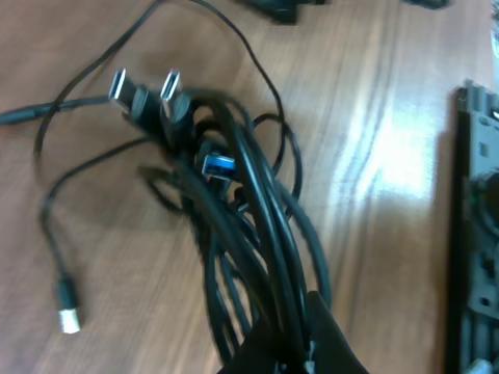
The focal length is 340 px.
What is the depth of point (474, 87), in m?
0.375
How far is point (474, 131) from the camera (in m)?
0.335
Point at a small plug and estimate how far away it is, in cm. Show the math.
Pixel: (67, 295)
Edges: (65, 276), (70, 332)
Apparent size = √((70 − 65)² + (332 − 276)²) = 56 px
Physical size ≈ 3.2 cm
Distance from the camera = focal length × physical size ÷ apparent size = 340 × 3.2 ÷ 56 = 19.4 cm
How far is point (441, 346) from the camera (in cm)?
27.3
